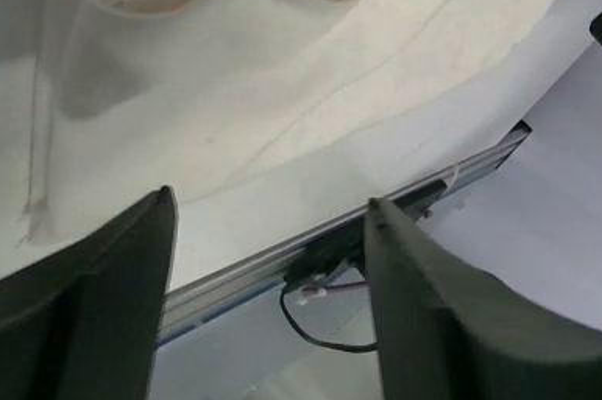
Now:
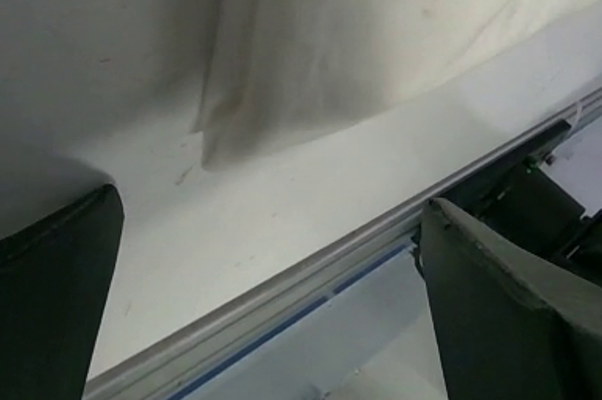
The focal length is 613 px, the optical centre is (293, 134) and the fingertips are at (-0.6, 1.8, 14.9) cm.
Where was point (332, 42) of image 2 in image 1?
[122, 167]
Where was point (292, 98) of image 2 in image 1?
[80, 207]
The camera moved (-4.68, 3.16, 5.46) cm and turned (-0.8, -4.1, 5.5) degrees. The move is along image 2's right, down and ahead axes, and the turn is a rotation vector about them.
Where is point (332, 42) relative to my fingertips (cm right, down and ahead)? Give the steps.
Same point in image 1: (122, 167)
Lens distortion: small
Without the rotation = (122, 167) rotated by (0.8, 4.1, -5.5) degrees = (172, 172)
Shift in x = 172 - 332 = -160 px
Pixels from centre = 172 - 293 = -121 px
Depth = (focal length · move right - pixels from centre · move ahead) / shift = (613 · (-4.68) - (-121) · 5.46) / (-160) = (-2868.84 - (-660.66)) / (-160) = -2208.18 / (-160) = 13.8 cm
Right of the camera = (x - centre x) · depth / focal length = (332 - 293) · 13.8 / 613 = 0.9 cm
Down from the camera = (y - centre y) · depth / focal length = (42 - 134) · 13.8 / 613 = -2.1 cm
Offset = (right, down, depth) - fingertips = (0.9, -2.1, 13.8) - (-0.6, 1.8, 14.9) = (1.5, -3.9, -1.1) cm
Would closing now pinch that exact spot? no
